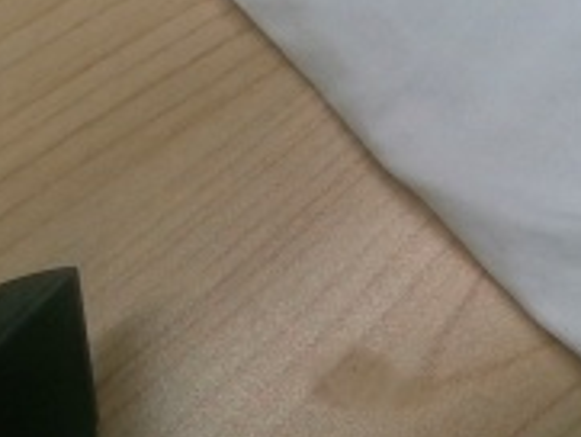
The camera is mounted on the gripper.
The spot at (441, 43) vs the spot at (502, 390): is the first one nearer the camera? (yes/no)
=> no
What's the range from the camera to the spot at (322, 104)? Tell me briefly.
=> Maybe 11.9cm.
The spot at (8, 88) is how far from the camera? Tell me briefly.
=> About 12.5cm.
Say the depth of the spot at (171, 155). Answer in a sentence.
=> I'd say 11.7cm.
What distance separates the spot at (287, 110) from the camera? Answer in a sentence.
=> The depth is 11.9cm.
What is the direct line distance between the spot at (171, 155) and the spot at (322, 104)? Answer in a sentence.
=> It comes to 2.6cm.
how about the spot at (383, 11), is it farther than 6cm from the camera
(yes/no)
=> yes
